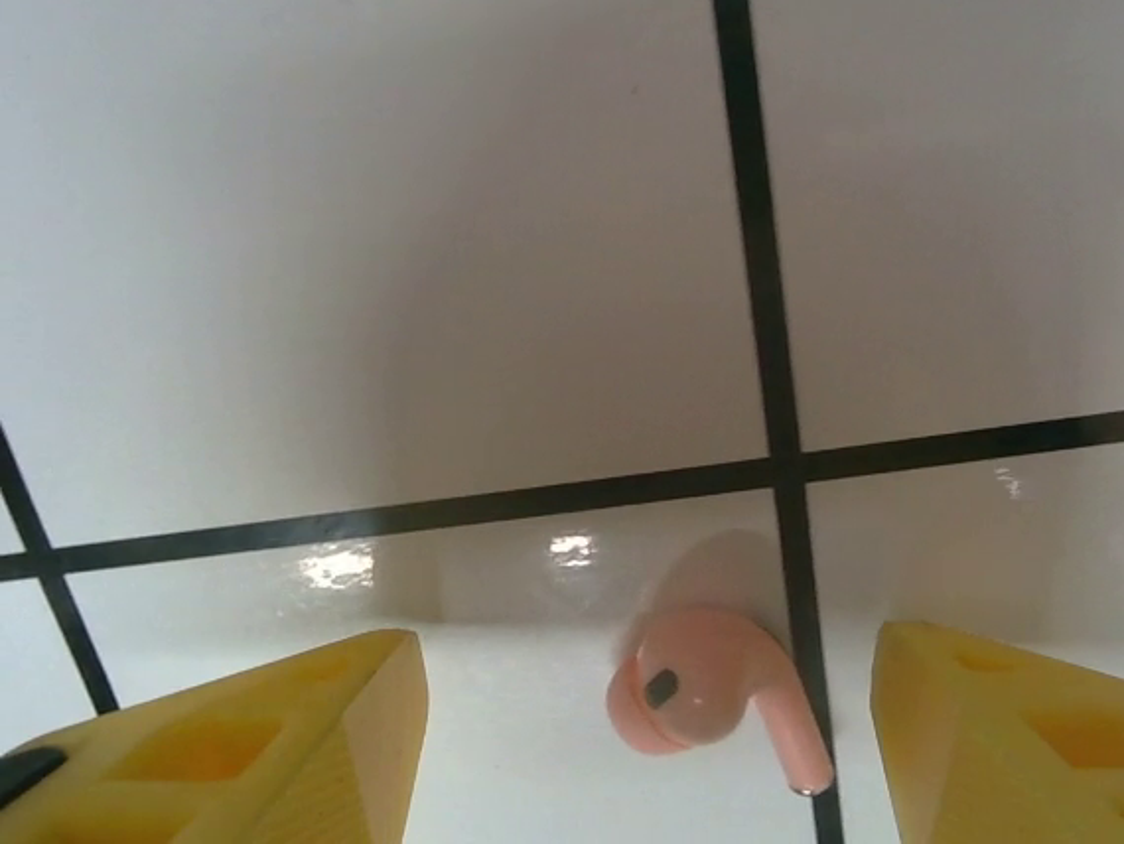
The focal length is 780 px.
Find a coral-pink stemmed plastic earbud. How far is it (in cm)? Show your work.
Position in the image: (702, 661)
Edges: (621, 664), (812, 714)
Size in pixels = sqrt((812 - 621)**2 + (714 - 664)**2) = 197 px
True size ~ 2.6 cm
Depth = focal length * true size / size in pixels = 780 * 2.6 / 197 = 10.3 cm
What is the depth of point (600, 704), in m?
0.106
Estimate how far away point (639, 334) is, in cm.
9.1
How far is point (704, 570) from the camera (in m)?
0.099
